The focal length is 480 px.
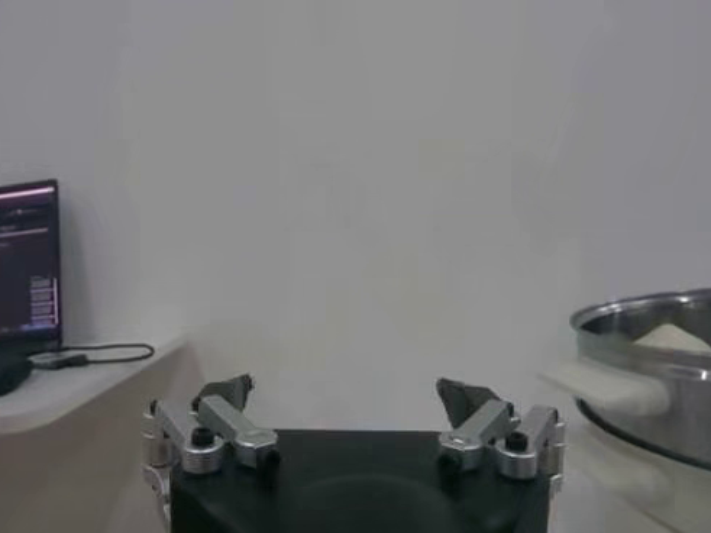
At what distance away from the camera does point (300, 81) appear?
69.2cm

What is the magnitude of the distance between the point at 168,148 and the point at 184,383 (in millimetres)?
358

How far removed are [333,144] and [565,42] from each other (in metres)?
0.35

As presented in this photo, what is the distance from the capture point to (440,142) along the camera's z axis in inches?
27.04

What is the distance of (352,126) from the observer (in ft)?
2.27

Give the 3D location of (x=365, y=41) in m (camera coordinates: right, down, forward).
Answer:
(0.014, -0.324, 0.687)

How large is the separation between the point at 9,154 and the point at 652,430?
888 millimetres

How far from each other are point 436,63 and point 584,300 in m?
0.40

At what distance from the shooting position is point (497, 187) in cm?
68.6

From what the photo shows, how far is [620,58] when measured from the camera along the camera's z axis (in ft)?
2.20

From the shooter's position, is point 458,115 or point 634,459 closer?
point 634,459

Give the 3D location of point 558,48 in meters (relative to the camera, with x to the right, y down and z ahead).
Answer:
(0.280, -0.302, 0.675)

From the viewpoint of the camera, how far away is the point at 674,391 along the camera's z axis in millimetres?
311

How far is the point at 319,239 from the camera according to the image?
2.293 feet

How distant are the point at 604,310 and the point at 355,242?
0.34 metres

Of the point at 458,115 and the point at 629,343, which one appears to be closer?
the point at 629,343

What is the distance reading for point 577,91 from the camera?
676mm

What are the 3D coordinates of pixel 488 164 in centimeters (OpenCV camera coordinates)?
(18.7, -14.4, 68.5)

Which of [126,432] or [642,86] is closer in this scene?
[642,86]

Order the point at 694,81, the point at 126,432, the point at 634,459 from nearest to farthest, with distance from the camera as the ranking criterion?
1. the point at 634,459
2. the point at 694,81
3. the point at 126,432

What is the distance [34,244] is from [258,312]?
0.35 meters

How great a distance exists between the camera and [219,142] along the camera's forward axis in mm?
700

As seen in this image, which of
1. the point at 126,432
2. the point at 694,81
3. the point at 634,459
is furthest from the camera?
the point at 126,432
